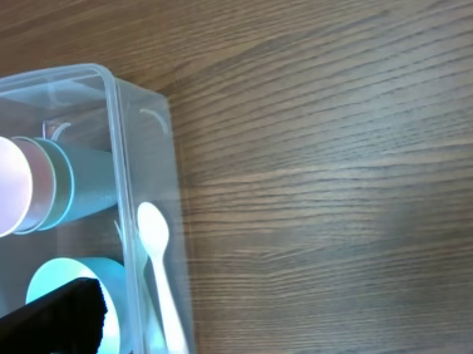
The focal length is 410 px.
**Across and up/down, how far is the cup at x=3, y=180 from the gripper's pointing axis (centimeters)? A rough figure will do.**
Left: 21 centimetres, then down: 7 centimetres.

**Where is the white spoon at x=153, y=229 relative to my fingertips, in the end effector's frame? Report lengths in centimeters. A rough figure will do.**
Left: 13 centimetres, then down: 15 centimetres, then forward: 25 centimetres.

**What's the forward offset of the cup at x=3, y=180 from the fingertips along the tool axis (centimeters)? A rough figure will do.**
Approx. 19 centimetres.

